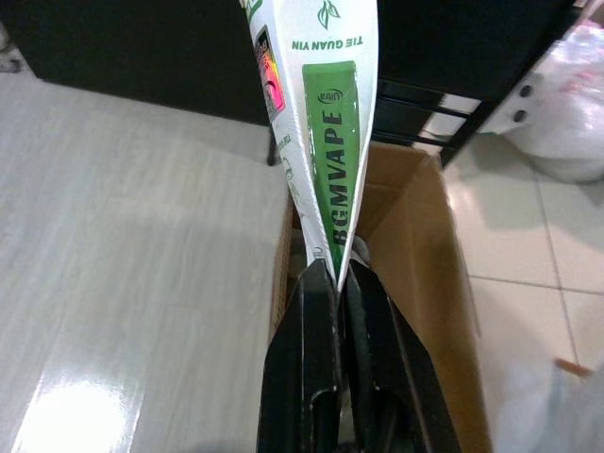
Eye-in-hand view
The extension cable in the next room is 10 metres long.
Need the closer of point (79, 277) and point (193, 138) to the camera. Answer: point (79, 277)
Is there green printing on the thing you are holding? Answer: Yes
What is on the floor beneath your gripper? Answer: An open cardboard box is on the floor beneath my gripper.
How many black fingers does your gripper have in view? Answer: Two
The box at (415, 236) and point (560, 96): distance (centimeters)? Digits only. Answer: 62.2
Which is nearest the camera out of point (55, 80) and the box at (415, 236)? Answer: box at (415, 236)
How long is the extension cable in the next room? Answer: The extension cable in the next room is 10 metres long.
